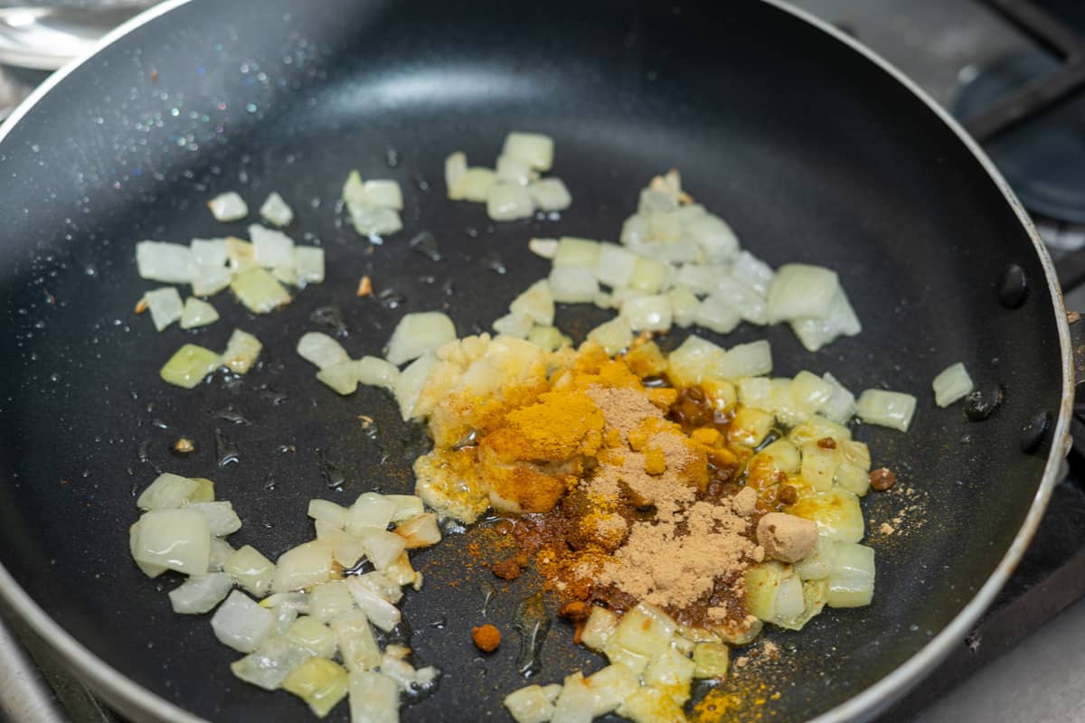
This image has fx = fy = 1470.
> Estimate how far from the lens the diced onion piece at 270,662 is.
roughly 34.7 cm
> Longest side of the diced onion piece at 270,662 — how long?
roughly 1.8 cm
